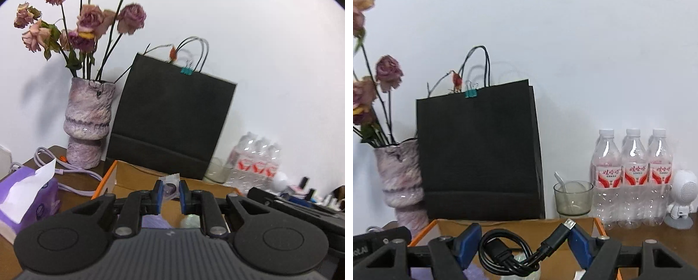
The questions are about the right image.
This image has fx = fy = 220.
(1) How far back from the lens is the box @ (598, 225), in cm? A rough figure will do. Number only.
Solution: 34
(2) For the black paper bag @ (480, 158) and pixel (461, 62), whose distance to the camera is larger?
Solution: pixel (461, 62)
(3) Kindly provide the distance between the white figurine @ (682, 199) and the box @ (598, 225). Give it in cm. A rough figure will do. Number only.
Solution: 24
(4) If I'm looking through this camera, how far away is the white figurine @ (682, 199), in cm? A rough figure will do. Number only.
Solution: 39
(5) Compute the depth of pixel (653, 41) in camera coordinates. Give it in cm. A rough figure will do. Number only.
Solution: 42
